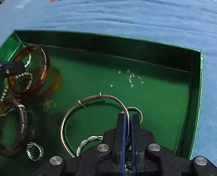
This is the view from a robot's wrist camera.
The point at <118, 20> — depth? 226 mm
Need to know the nearer one: the point at <66, 115> or the point at <54, 28>. The point at <66, 115>
From this vantage point, how far off is the point at <162, 50>? 139 mm
which is deeper the point at <151, 85> or the point at <80, 167> The point at <151, 85>
How far back from the lens is the point at <13, 33>? 225 mm
